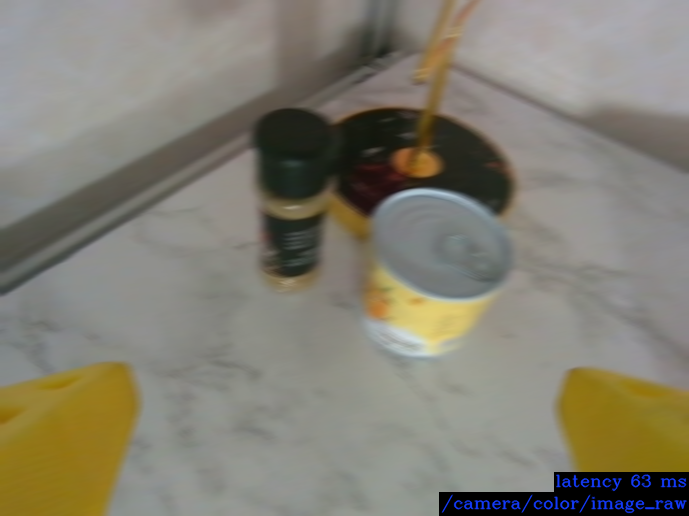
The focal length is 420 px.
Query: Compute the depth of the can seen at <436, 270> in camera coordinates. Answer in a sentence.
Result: The z-distance from the camera to the can seen at <436, 270> is 20.7 cm.
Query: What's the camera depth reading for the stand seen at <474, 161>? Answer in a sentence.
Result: The picture puts the stand seen at <474, 161> at a depth of 33.1 cm.
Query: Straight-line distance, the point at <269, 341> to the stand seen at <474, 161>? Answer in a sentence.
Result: The Euclidean distance from the point at <269, 341> to the stand seen at <474, 161> measures 21.0 cm.
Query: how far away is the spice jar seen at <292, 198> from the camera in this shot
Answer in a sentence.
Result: The spice jar seen at <292, 198> appears at a camera distance of 20.1 cm.
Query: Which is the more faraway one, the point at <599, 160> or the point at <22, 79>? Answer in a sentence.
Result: Comparing the point at <599, 160> with the point at <22, 79>, the object at greater depth is the point at <599, 160>.
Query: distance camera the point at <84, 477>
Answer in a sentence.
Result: The point at <84, 477> has a depth from the camera of 7.9 cm.
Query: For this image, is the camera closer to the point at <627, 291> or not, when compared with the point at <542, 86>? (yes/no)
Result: yes
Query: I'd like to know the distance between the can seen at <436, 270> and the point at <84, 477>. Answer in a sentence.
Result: The 3D distance between the can seen at <436, 270> and the point at <84, 477> comes to 16.3 cm.
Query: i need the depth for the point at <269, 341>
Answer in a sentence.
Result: The point at <269, 341> lies at roughly 24.0 cm from the camera.
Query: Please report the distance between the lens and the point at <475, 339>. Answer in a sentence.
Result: From the lens, the point at <475, 339> is about 25.5 cm away.
